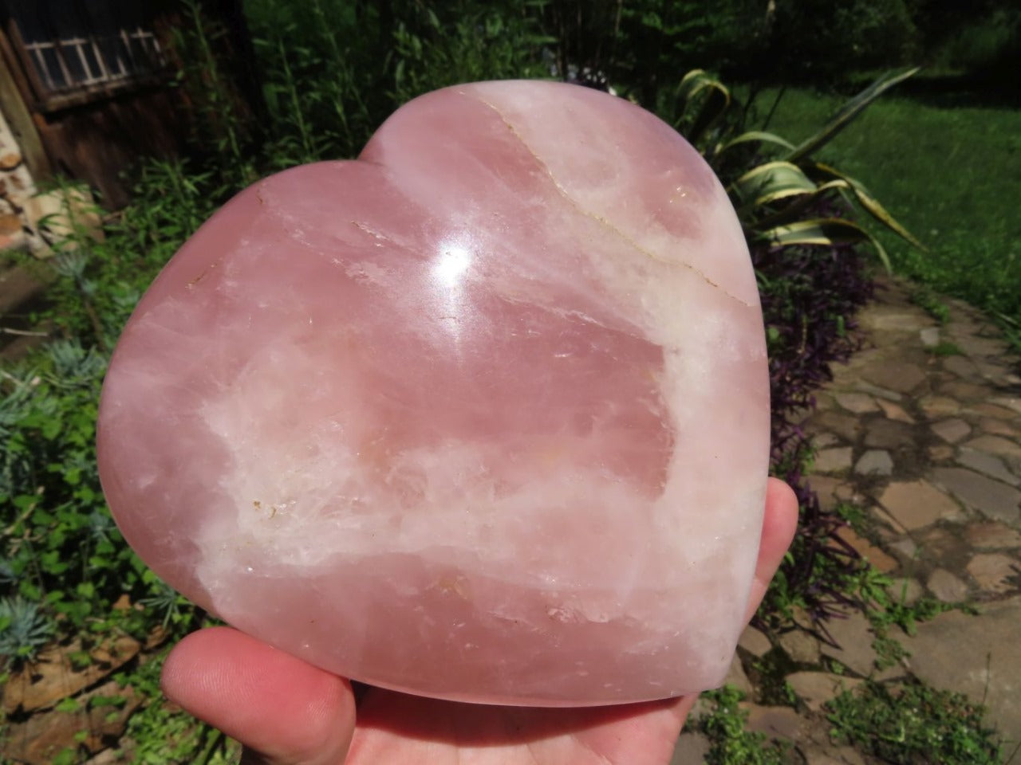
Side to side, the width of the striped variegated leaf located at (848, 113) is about 0.04 metres.
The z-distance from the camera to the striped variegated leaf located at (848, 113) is 2.06 metres.
